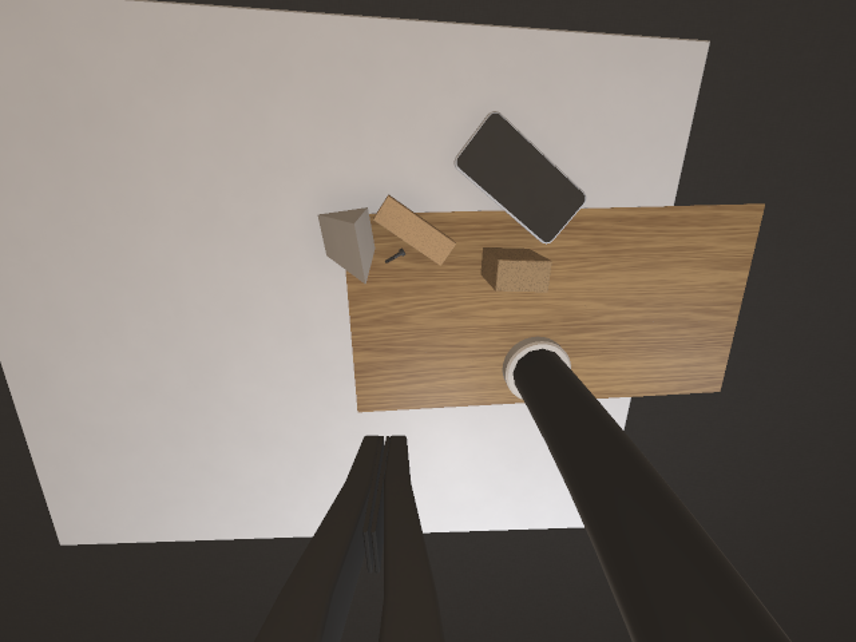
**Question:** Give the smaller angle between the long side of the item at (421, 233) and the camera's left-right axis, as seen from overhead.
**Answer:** 35°

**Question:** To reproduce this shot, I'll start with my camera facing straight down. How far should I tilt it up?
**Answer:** 20°

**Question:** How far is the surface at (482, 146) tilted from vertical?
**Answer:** 90°

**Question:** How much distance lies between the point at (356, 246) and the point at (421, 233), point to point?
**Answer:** 151 mm

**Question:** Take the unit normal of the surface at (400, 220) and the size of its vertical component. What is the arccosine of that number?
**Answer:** 0°

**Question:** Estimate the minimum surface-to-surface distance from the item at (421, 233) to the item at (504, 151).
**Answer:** 65 mm

